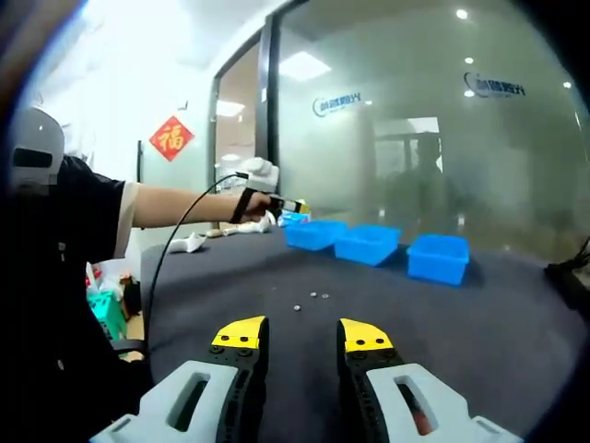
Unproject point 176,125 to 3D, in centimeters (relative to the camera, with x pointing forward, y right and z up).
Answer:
(133.2, -117.6, 94.8)

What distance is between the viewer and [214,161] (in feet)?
5.440

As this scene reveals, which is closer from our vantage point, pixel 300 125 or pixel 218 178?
pixel 300 125

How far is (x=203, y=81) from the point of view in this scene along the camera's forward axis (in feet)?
4.532

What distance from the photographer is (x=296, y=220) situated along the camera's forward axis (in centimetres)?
80.7

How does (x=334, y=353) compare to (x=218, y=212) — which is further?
(x=218, y=212)

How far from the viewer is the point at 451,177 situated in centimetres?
45.5

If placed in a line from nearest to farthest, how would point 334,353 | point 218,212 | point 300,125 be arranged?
point 334,353
point 218,212
point 300,125

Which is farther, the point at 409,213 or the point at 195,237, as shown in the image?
the point at 409,213

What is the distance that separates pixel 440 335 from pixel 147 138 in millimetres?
2071

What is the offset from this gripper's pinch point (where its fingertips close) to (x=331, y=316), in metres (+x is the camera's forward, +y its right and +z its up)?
(0.104, 0.024, -0.058)

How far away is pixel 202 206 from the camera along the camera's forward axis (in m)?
0.344

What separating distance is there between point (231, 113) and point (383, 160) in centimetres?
142.0

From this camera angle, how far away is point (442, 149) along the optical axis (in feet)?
1.497

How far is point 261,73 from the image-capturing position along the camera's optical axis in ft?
2.938

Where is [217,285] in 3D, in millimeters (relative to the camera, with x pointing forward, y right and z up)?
(318, -157, -105)

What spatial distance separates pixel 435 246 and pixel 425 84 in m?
0.531

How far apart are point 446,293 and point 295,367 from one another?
25.4 cm

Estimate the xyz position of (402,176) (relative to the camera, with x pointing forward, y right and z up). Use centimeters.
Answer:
(57.3, 32.5, 16.9)

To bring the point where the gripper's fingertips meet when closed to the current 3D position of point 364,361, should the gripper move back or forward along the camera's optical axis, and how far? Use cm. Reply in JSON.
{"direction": "back", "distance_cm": 6.5}

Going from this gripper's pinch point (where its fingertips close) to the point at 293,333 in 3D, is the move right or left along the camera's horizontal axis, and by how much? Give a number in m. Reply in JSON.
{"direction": "left", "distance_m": 0.023}

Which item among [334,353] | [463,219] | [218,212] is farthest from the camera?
[463,219]

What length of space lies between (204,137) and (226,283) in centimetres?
174.9

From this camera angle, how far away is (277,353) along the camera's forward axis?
0.552 ft

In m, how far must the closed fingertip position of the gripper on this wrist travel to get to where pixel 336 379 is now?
0.080

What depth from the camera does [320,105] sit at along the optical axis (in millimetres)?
739

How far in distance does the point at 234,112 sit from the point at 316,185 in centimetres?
114.9
